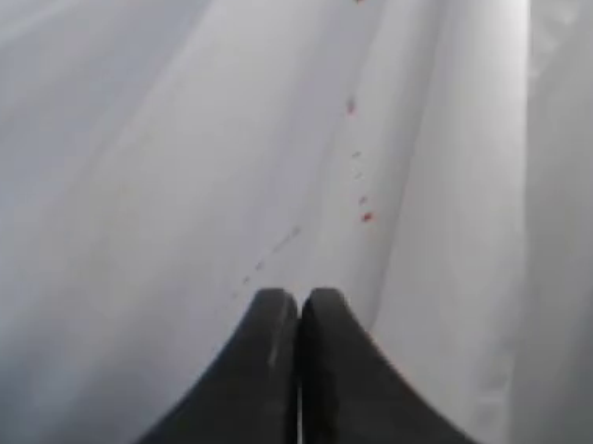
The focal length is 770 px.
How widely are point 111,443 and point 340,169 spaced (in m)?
0.386

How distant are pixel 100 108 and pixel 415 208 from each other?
333 millimetres

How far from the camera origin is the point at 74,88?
0.779 metres

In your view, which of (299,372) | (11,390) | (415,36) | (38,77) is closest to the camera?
(299,372)

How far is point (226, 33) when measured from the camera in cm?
74.1

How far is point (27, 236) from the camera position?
2.682 feet

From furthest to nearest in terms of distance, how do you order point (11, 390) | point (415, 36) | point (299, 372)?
point (11, 390) > point (415, 36) > point (299, 372)

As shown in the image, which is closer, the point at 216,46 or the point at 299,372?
the point at 299,372

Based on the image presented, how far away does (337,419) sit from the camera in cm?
8.0

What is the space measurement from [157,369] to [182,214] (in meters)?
0.170

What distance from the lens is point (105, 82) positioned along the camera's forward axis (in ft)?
2.542

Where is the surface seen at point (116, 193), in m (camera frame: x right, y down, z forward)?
(-0.185, -0.030, 0.791)

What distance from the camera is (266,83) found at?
0.748m

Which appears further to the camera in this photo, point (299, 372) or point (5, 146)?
point (5, 146)

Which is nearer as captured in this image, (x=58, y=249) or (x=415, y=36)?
(x=415, y=36)

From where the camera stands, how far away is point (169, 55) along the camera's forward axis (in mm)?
762

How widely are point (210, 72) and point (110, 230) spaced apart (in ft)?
0.647

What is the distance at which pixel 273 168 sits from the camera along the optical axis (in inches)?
30.12

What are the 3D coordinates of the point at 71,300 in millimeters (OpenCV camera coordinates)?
(-239, 83, 826)

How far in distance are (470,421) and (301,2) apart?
1.418 ft

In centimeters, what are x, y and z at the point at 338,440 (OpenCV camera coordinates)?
(0.4, 2.1, 7.5)

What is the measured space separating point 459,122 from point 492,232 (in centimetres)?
10.7

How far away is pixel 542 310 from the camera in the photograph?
0.796 m
